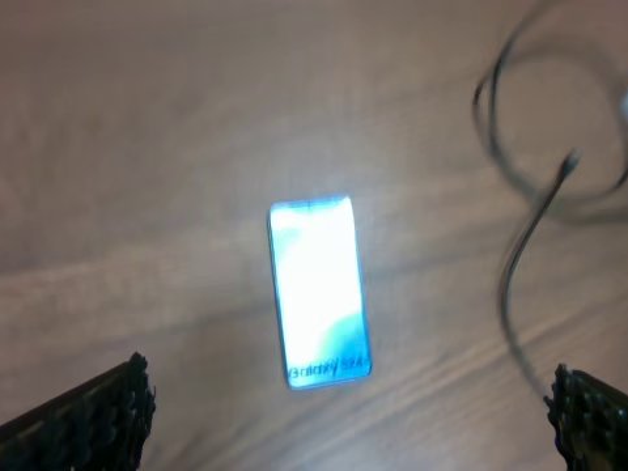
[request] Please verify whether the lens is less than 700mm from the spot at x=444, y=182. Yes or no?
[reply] Yes.
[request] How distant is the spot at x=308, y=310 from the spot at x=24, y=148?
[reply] 278mm.
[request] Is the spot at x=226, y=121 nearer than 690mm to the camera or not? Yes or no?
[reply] Yes.
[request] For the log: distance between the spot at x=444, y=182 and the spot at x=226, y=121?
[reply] 217mm.
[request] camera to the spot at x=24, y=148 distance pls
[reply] 385mm.
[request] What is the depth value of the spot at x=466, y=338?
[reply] 391mm.
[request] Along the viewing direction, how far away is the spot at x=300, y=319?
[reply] 374mm.
